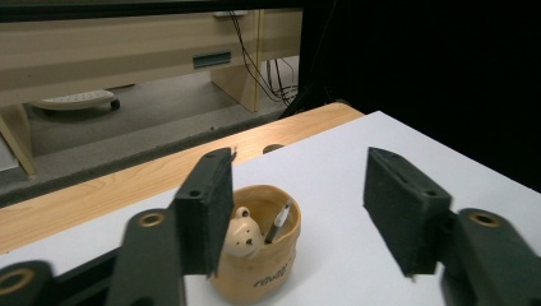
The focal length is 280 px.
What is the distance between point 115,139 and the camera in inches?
57.94

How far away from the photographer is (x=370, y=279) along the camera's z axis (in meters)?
0.27

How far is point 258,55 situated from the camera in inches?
62.56

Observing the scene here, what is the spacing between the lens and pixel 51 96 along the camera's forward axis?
1.12 metres

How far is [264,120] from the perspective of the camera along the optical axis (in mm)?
1733

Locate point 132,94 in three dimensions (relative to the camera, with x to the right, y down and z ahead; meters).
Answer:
(-0.951, -0.399, 1.886)

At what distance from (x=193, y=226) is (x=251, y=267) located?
0.16 m

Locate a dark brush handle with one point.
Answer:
(271,233)

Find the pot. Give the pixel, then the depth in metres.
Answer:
(259, 264), 0.214 metres

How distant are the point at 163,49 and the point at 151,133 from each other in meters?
0.48

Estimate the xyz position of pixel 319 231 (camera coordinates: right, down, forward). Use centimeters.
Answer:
(5.6, 9.0, 31.7)

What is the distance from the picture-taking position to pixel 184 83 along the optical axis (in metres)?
2.10

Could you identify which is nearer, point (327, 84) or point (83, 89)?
point (83, 89)

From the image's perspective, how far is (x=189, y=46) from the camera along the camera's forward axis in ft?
4.40

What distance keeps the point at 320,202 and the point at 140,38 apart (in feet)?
3.92

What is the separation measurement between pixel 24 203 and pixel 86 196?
68mm

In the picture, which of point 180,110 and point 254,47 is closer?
point 254,47

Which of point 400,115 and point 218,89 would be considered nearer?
point 400,115

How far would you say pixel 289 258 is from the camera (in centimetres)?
23.9
